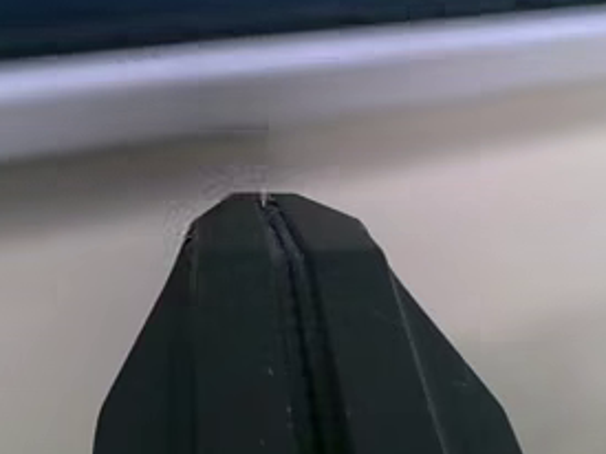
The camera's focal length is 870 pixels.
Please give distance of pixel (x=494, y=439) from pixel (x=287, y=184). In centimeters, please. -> approx 4.2 cm
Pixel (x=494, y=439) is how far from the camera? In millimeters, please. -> Maybe 67 mm.
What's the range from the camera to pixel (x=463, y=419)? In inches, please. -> Looks like 2.6 in.
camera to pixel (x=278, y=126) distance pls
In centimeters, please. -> Pixel (x=278, y=126) sits about 10.2 cm away.
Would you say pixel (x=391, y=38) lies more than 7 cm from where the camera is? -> yes
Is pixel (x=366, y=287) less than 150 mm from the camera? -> yes
